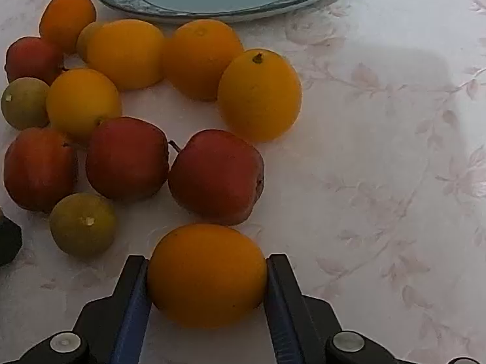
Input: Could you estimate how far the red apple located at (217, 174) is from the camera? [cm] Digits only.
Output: 12.4
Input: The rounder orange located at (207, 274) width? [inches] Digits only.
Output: 1.3
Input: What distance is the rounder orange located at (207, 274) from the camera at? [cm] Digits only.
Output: 10.3
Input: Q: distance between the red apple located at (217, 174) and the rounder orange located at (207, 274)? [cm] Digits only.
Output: 3.3
